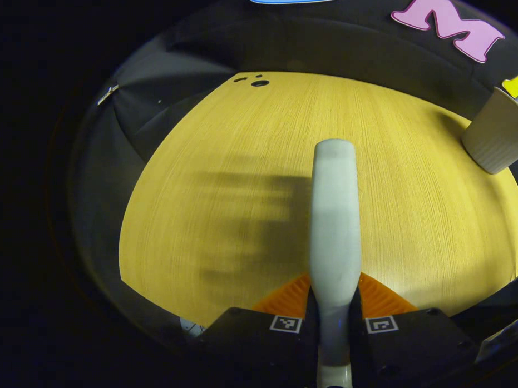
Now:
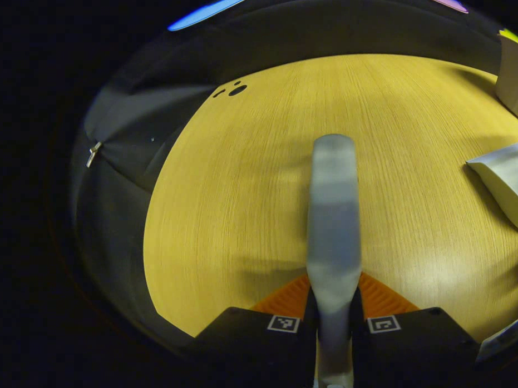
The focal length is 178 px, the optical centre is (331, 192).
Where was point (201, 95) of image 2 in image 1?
[221, 75]
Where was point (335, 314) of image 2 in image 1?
on the gripper
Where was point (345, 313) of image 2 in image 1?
on the gripper
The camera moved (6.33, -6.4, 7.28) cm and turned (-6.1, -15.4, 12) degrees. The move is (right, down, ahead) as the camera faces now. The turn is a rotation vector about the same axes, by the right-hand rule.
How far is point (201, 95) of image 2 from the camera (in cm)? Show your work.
In image 1: (221, 75)
Lens distortion: too large to triangulate
Depth ≈ 33.1 cm
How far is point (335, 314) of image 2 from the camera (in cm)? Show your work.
In image 1: it moves with the camera, so can't triangulate
Depth ≈ 8.8 cm
